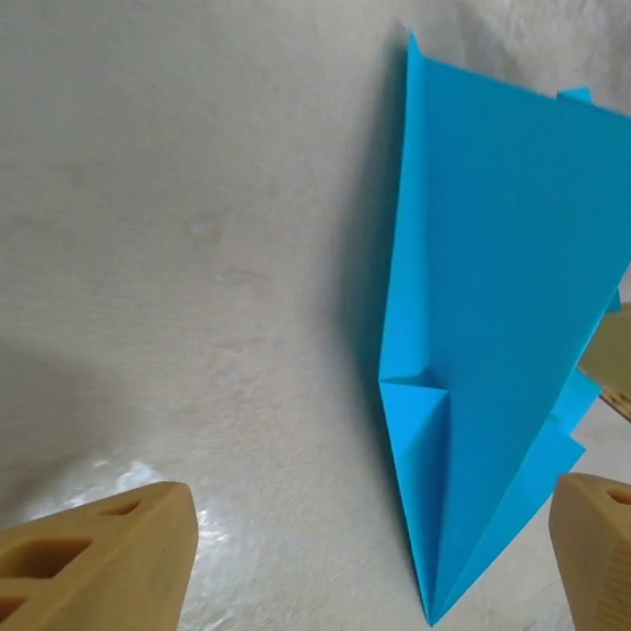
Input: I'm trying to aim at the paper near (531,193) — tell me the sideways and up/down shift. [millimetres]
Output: Right 45 mm; up 39 mm
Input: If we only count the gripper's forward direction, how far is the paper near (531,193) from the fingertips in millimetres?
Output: Around 73 mm
